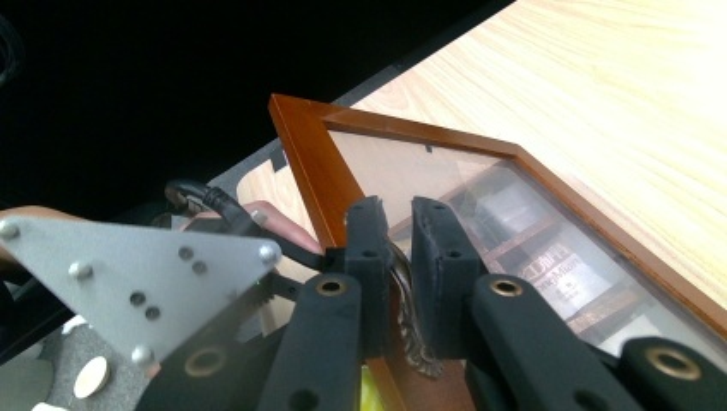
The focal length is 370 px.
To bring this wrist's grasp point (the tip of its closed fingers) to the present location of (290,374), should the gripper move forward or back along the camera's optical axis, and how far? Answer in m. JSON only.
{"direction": "back", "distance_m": 0.060}

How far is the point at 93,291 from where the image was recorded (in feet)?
0.401

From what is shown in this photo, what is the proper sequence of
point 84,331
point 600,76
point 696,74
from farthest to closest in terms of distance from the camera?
1. point 84,331
2. point 600,76
3. point 696,74

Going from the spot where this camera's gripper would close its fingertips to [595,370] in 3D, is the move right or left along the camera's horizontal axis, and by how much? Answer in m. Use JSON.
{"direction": "right", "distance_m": 0.024}

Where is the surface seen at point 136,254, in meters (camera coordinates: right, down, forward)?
(-0.077, 0.016, 0.127)

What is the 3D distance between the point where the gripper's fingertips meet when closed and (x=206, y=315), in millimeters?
70

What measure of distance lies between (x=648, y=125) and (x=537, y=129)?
0.088 metres

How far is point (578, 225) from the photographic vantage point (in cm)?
25.4

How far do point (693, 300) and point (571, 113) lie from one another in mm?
209

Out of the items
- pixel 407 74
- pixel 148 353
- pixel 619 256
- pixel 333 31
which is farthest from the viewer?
pixel 333 31

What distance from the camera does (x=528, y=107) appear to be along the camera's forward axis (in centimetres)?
38.7

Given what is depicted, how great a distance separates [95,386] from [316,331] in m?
1.812

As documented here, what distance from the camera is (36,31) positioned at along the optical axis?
2.278 ft

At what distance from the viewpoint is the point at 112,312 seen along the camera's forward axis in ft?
0.401

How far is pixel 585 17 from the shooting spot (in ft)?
1.400

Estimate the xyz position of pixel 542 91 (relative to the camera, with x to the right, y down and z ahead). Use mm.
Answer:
(191, -121, 391)

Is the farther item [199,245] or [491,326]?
[199,245]

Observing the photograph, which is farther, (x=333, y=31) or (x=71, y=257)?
(x=333, y=31)

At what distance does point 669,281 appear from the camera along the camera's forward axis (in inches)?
8.49

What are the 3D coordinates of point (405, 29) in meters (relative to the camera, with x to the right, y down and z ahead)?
(0.099, -0.400, 0.839)

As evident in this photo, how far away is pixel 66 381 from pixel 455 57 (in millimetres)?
1978

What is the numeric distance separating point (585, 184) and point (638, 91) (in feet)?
0.374

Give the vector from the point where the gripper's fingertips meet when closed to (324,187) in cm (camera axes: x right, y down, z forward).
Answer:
(-2.6, -1.7, 5.6)

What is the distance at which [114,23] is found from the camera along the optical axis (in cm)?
70.6

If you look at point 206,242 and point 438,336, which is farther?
point 206,242

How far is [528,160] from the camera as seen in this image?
30.4cm

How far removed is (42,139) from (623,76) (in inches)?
42.12
